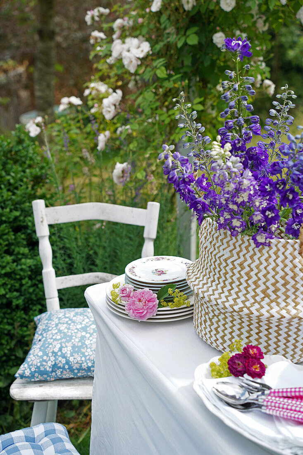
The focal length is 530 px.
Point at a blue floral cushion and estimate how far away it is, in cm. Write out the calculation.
Location: (61, 346)
Opposite edges: (30, 380), (90, 312)
Span in pixels = √((90 − 30)² + (380 − 312)²) = 91 px
Physical span ≈ 30.1 cm
Depth = focal length × physical span / span in pixels = 530 × 30.1 / 91 = 175.3 cm
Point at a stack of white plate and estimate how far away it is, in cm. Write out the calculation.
Location: (155, 281)
Opposite edges: (107, 286), (188, 285)
Span in pixels = √((188 − 107)² + (286 − 285)²) = 81 px
Physical span ≈ 21.5 cm
Depth = focal length × physical span / span in pixels = 530 × 21.5 / 81 = 140.7 cm
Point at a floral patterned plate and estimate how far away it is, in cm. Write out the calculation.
Location: (158, 269)
Opposite edges: (125, 271), (191, 263)
Span in pixels = √((191 − 125)² + (271 − 263)²) = 66 px
Physical span ≈ 18.4 cm
Depth = focal length × physical span / span in pixels = 530 × 18.4 / 66 = 147.8 cm
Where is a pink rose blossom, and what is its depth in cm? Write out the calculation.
Location: (141, 304)
Opposite edges: (127, 314), (156, 295)
Span in pixels = √((156 − 127)² + (314 − 295)²) = 35 px
Physical span ≈ 8.3 cm
Depth = focal length × physical span / span in pixels = 530 × 8.3 / 35 = 125.7 cm
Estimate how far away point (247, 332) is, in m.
1.120
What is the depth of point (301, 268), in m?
1.086
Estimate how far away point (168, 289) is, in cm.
132.1
